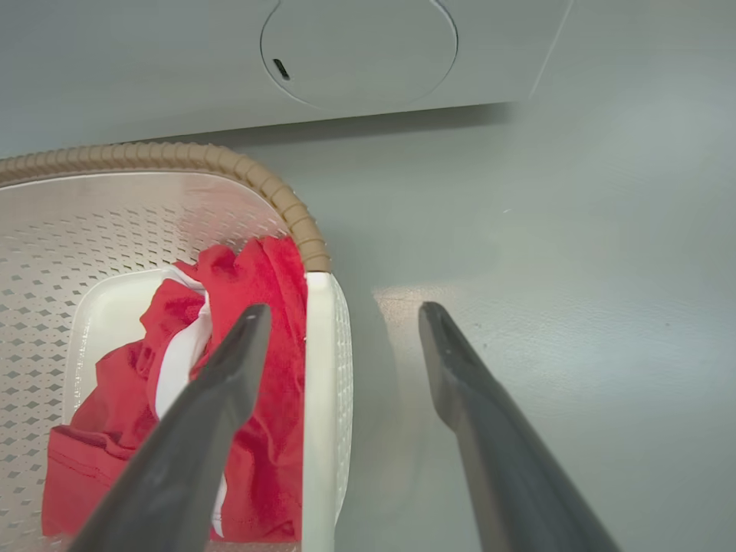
Work out whether the spot at pixel x=1, y=330 or the round cover seen at x=357, y=49 is the more distant one.

The spot at pixel x=1, y=330

depth of the spot at pixel x=1, y=417

25.7 cm

Compare the depth of the spot at pixel x=666, y=397 and the spot at pixel x=248, y=195; which is closer to the camera?

The spot at pixel x=248, y=195

